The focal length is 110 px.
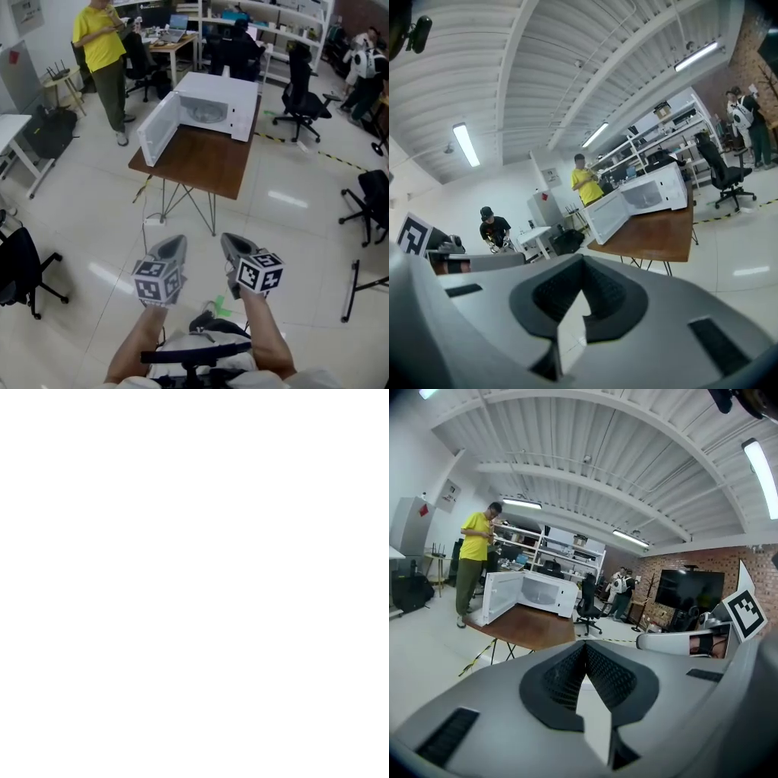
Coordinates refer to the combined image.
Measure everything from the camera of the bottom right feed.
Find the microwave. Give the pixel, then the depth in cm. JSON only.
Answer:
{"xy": [539, 594], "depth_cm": 86.0}

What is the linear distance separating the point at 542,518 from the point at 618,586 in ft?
11.194

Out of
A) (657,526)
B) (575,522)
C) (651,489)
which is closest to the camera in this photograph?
(651,489)

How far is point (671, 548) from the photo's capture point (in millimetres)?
2913

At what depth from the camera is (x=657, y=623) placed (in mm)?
2362

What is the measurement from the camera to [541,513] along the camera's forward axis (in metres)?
3.474

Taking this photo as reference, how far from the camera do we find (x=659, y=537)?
316.5cm

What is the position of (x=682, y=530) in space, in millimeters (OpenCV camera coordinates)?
(2496, -1335, 2183)

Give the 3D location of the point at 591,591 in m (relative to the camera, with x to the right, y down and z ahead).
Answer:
(0.145, 0.146, 2.087)

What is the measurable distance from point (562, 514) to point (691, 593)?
384.9 centimetres

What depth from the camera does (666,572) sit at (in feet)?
6.667

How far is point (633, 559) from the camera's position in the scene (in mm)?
4824

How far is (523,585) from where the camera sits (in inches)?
32.35

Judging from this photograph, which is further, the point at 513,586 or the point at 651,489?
the point at 651,489

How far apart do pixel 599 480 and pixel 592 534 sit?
2.119 metres

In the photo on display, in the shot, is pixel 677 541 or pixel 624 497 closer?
pixel 624 497

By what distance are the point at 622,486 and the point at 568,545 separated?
213.7 cm

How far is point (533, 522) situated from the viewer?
3.794 meters
